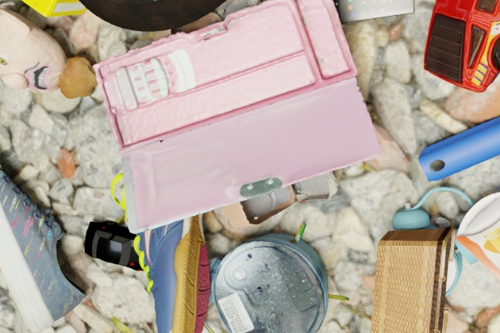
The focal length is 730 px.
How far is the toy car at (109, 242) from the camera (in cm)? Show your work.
Endpoints: (84, 242), (138, 258)
Real span ~ 6.3 cm
Apparent span = sqrt((138 - 84)**2 + (258 - 242)**2) = 56 px
Distance from the camera = focal length * real span / apparent span = 730 * 6.3 / 56 = 82.1 cm
